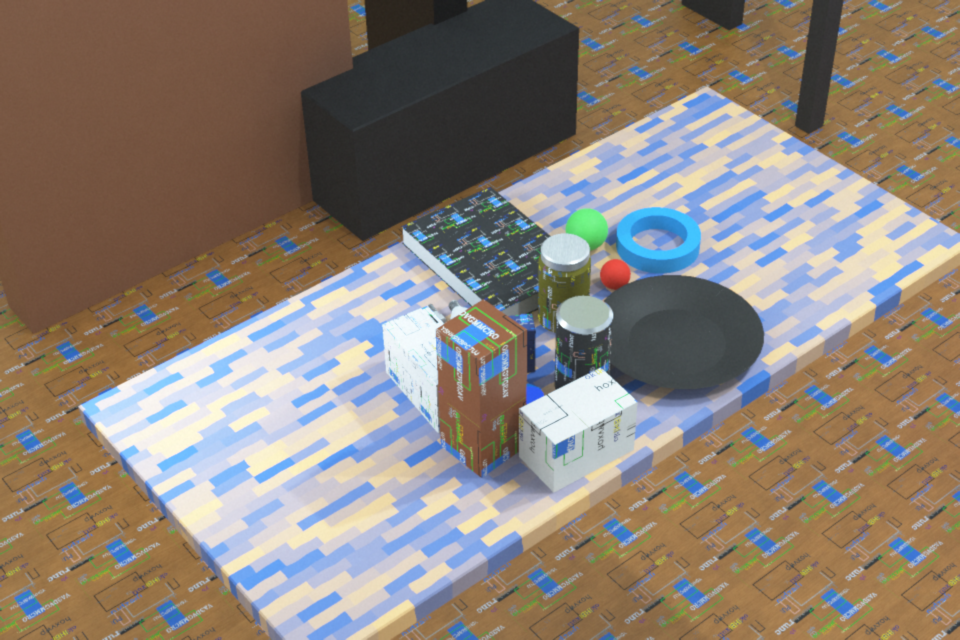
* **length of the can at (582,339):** 0.09m.
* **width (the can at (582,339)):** 0.06m.
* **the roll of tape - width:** 0.11m.
